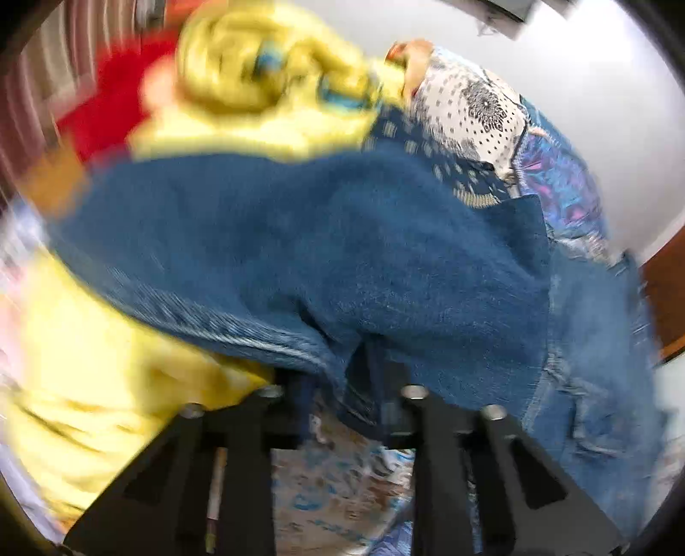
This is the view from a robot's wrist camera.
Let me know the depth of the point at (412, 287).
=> 103 millimeters.
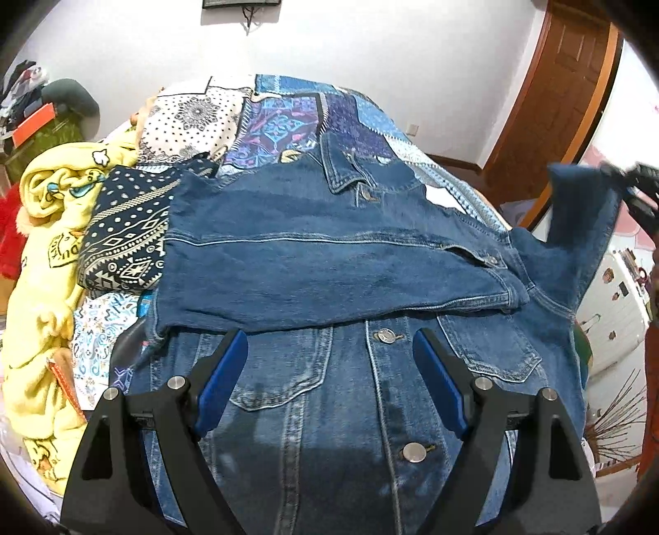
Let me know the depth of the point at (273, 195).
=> 300 millimeters.
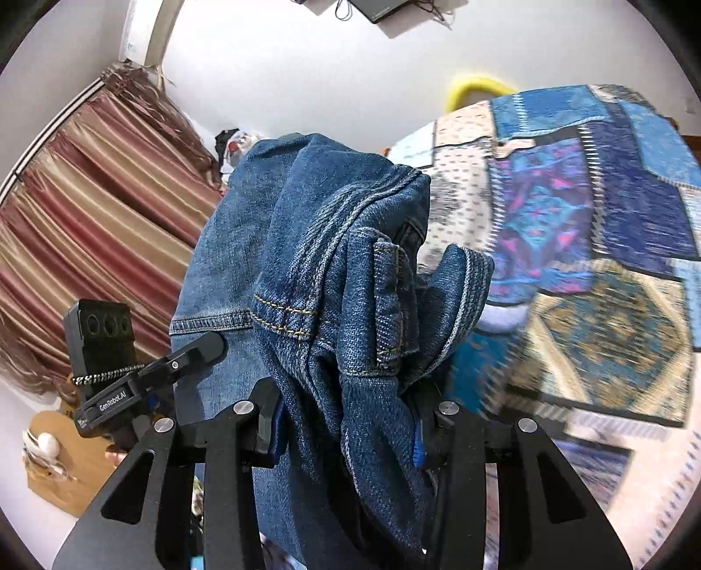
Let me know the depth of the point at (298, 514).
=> 85 millimeters.
